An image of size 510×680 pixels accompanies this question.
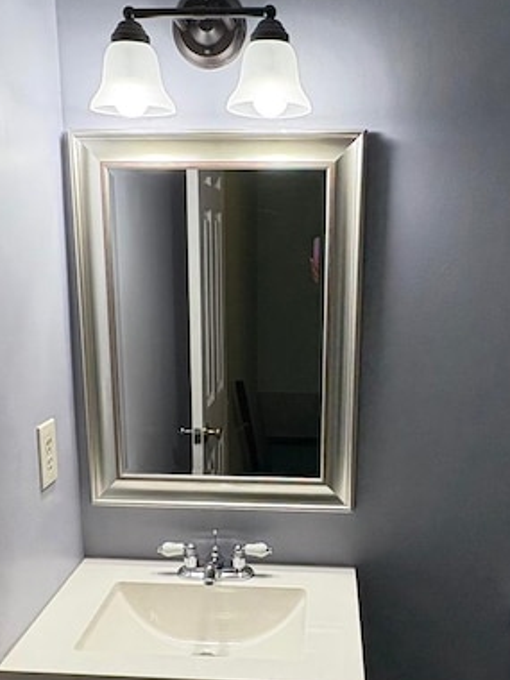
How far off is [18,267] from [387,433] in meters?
0.80

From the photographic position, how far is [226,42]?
60.6 inches

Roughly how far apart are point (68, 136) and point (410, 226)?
27.7 inches

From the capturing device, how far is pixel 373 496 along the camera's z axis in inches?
63.7

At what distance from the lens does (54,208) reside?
1570mm

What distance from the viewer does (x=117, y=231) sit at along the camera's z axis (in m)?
1.64

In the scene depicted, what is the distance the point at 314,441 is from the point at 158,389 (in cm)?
35

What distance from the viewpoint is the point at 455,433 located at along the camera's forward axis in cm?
158

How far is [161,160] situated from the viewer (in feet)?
5.25

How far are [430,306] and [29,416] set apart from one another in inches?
32.0

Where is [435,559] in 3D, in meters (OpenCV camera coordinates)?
(0.40, 0.48, 1.61)

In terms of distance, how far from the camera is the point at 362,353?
1.59 metres

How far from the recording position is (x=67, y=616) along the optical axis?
4.68 ft

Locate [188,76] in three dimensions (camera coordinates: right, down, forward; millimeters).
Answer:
(-126, -503, 1579)

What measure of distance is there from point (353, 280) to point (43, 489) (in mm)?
737

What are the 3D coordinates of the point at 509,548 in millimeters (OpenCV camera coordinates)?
(552, 454, 1590)

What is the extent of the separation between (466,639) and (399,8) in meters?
1.30

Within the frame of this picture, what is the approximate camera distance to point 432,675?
1638 mm
